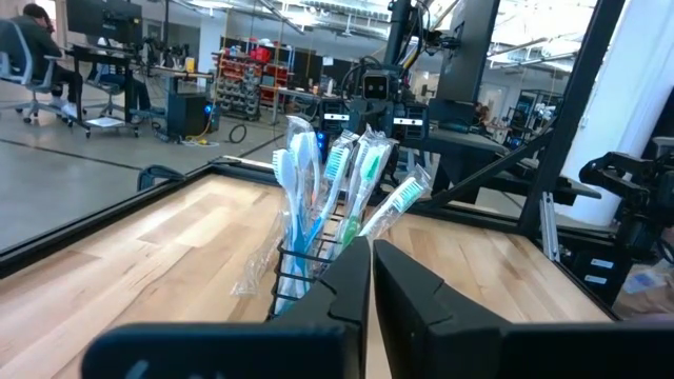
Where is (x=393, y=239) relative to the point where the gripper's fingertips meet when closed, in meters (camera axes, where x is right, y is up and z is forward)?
(0.061, -0.044, 0.348)

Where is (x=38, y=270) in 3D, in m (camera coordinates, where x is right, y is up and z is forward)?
(-0.267, -0.068, 0.298)

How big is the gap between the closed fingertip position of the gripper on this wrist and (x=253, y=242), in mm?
311

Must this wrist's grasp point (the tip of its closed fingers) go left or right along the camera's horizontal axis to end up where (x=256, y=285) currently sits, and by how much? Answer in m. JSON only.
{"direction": "left", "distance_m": 0.091}

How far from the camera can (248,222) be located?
43.4cm

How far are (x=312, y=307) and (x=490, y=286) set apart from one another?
0.389m

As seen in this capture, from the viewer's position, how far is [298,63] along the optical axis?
142.76 inches

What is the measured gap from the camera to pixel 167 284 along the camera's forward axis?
0.311m

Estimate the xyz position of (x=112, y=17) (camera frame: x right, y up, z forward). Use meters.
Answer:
(-2.182, 1.679, 3.229)

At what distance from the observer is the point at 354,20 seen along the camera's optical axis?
11.408 feet

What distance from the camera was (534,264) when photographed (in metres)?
0.461

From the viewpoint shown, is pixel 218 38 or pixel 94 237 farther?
pixel 218 38

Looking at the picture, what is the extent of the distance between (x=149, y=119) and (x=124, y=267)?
357.2 cm

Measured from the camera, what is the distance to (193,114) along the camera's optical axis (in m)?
3.279

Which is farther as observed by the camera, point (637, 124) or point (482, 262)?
point (637, 124)

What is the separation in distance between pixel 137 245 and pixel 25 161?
8.159ft

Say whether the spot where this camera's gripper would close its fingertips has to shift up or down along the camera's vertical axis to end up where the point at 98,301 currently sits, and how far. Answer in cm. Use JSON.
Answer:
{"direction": "down", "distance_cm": 7.1}

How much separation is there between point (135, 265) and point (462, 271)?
360mm

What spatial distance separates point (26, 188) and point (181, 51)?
2409 mm

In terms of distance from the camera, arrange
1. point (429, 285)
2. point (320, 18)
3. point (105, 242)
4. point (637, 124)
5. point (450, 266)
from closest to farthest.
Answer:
point (429, 285), point (105, 242), point (450, 266), point (637, 124), point (320, 18)

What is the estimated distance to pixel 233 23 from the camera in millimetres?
3689

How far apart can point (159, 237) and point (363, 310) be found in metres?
0.369

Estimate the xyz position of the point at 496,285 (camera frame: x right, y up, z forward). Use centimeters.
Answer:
(18.5, -11.0, 40.1)

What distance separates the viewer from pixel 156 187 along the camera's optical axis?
0.463 metres

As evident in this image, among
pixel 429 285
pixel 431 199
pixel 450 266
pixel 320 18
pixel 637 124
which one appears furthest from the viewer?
pixel 320 18

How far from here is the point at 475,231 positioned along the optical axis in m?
0.527

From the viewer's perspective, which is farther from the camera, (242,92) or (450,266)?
(242,92)
